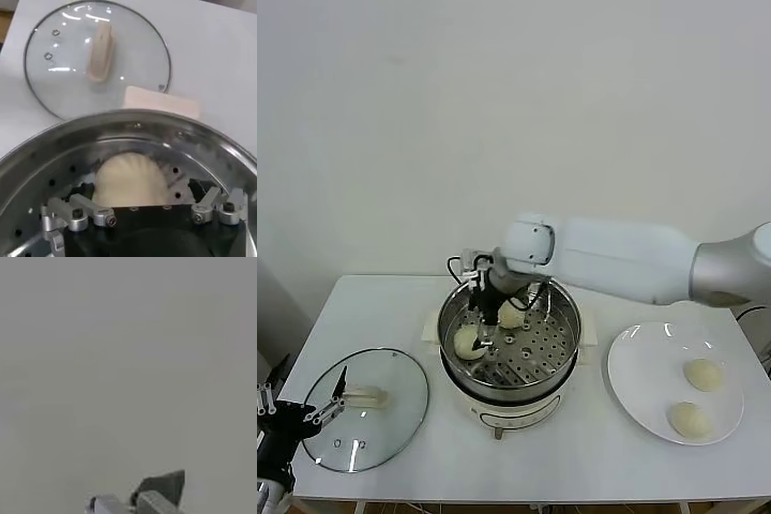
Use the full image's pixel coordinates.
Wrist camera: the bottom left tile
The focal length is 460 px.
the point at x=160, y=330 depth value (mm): 646
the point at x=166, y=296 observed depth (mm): 637
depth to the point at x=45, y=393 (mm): 697
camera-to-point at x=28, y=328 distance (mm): 685
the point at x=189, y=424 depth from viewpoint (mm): 663
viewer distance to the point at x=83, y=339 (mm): 671
